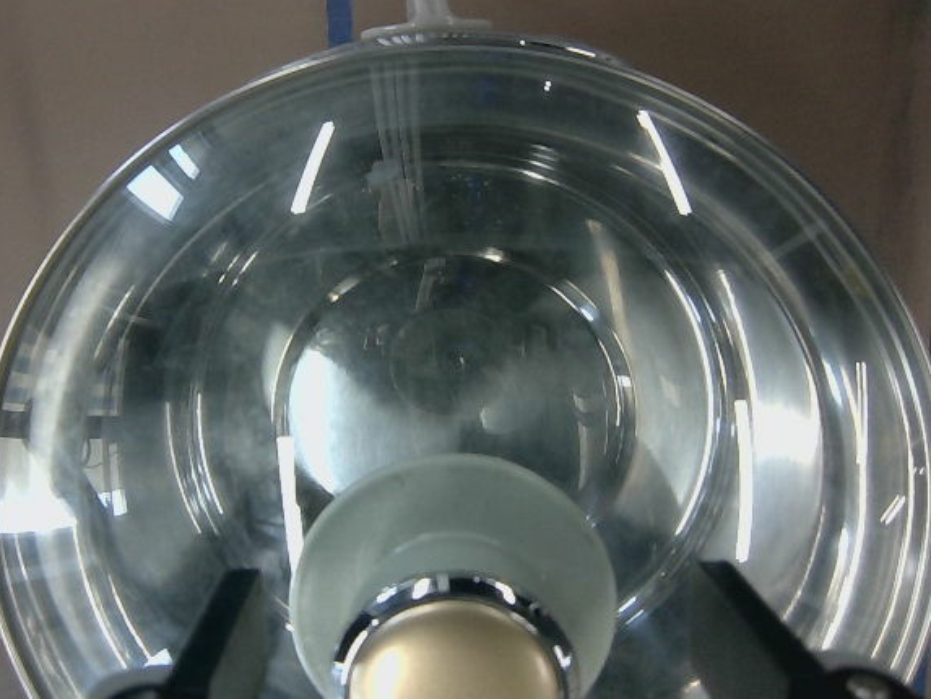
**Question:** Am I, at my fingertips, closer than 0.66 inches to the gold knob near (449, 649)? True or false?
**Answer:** false

